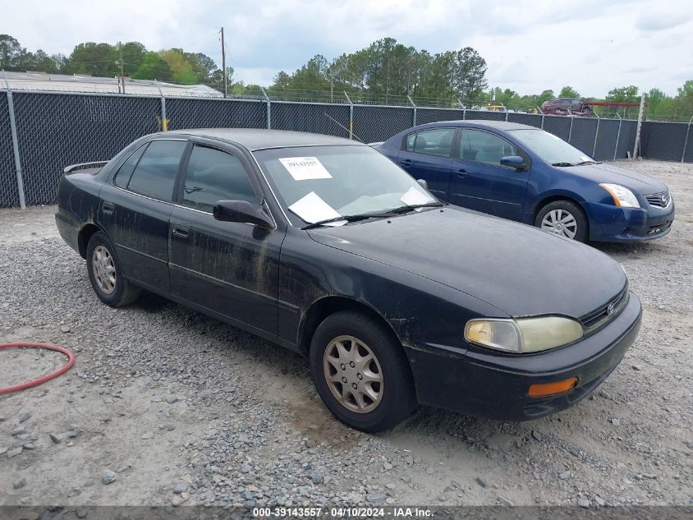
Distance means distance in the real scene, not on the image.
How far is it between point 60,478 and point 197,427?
72 centimetres

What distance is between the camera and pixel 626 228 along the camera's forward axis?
686 centimetres

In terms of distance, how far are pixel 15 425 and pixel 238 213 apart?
1.74m

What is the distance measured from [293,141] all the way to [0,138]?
7.31m

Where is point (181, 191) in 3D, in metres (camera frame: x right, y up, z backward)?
(-1.22, 0.50, -4.11)

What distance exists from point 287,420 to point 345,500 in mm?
760

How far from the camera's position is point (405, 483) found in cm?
272

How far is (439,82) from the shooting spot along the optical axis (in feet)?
201

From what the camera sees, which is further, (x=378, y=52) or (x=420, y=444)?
(x=378, y=52)

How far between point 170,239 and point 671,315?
441cm

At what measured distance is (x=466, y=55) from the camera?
214 feet

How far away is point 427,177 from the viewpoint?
8.01 metres

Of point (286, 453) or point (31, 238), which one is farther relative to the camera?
point (31, 238)

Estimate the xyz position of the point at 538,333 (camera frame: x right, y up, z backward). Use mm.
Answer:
(910, -347, -2634)

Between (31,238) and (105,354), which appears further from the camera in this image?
(31,238)

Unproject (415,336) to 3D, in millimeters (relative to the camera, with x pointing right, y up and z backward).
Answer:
(340, -378, -2750)

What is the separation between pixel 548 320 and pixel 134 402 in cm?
247

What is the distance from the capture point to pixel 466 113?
689 inches

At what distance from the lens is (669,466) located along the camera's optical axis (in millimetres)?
2909

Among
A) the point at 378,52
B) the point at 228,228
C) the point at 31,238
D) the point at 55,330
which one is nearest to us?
the point at 228,228

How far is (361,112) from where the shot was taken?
47.2 ft

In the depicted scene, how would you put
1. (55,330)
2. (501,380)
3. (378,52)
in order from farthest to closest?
(378,52) → (55,330) → (501,380)

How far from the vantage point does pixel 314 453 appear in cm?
294
